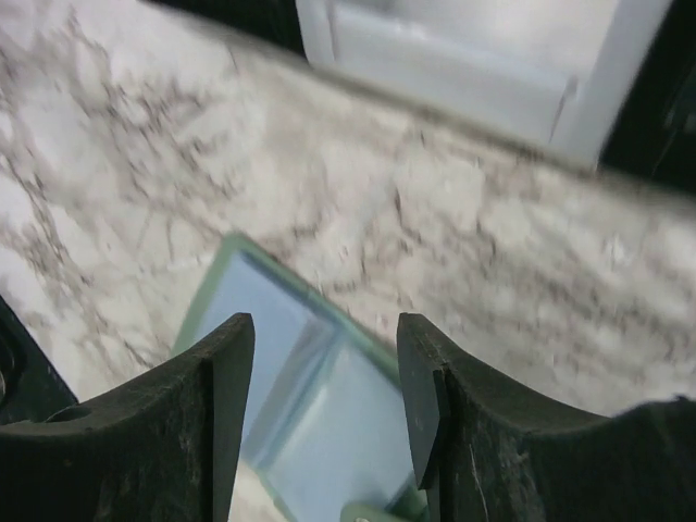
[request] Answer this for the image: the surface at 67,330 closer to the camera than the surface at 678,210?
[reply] no
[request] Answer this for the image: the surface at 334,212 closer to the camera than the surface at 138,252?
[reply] yes
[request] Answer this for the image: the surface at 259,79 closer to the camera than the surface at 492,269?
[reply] no
